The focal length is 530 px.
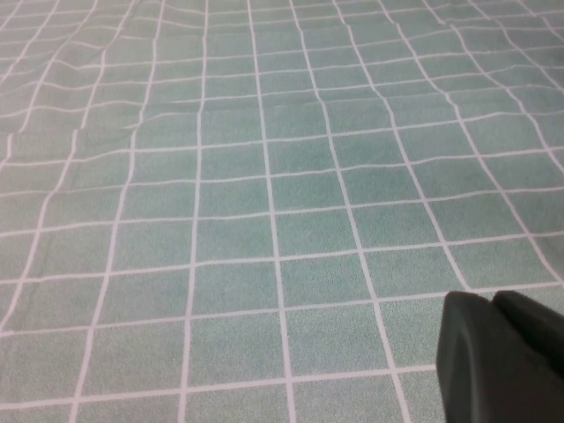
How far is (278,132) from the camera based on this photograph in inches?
15.72

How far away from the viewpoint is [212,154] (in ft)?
1.256

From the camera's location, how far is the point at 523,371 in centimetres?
7.7

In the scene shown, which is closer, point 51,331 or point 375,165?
point 51,331

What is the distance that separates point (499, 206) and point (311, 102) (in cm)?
17.5

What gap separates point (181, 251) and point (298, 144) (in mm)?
127

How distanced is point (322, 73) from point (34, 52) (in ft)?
0.967

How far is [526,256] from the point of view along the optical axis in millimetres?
292

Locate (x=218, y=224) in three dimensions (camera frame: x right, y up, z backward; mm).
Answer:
(-37, -4, -326)

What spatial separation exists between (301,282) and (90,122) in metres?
0.242

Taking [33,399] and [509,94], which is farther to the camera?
[509,94]

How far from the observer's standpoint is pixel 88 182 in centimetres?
36.6

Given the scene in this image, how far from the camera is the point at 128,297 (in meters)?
0.286

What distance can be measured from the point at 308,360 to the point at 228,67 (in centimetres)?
32.0

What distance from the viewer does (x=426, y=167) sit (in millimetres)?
356

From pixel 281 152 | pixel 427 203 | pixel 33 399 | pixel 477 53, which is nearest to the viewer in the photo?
pixel 33 399

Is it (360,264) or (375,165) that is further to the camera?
(375,165)

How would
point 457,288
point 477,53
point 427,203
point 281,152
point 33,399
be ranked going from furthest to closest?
point 477,53
point 281,152
point 427,203
point 457,288
point 33,399

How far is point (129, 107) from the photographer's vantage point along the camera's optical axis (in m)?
0.444

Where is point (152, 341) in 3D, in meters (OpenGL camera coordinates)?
(-0.062, -0.061, -0.264)

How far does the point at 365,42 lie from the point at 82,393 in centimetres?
40.0

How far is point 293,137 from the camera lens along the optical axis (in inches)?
15.46

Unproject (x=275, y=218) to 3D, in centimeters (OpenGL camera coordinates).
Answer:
(-0.2, 0.0, -32.7)
